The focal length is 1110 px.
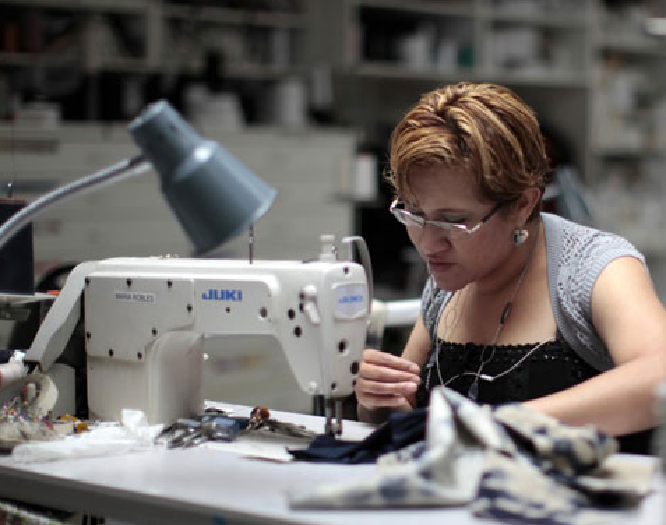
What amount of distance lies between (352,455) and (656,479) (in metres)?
0.40

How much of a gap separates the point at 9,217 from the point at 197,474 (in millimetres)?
630

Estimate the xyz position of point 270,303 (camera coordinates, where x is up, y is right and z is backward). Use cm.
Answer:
(-6, -9, -162)

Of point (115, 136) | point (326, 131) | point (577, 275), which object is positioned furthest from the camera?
point (326, 131)

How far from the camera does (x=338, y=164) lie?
5.25 m

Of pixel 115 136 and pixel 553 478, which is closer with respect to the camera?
pixel 553 478

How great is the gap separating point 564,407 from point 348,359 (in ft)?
1.05

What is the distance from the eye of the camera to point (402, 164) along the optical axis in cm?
175

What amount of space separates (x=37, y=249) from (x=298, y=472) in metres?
0.81

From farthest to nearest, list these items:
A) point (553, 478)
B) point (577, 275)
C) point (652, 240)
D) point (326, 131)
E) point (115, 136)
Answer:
point (652, 240) → point (326, 131) → point (115, 136) → point (577, 275) → point (553, 478)

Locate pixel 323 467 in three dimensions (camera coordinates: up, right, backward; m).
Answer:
(-0.27, -0.01, -1.47)

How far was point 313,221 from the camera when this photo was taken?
5.08m

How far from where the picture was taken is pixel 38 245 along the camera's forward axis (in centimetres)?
207

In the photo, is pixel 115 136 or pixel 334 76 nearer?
pixel 115 136

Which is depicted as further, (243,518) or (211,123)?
(211,123)

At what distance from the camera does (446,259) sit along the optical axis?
1.76 meters

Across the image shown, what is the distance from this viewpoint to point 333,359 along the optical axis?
1596mm

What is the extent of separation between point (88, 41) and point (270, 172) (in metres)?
0.97

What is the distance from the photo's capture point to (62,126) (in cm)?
439

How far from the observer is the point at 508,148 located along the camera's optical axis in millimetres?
1757

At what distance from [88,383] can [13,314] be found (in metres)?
0.24

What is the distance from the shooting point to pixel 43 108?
447cm

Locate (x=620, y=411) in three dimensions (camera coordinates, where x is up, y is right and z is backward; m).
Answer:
(-0.20, 0.40, -1.52)
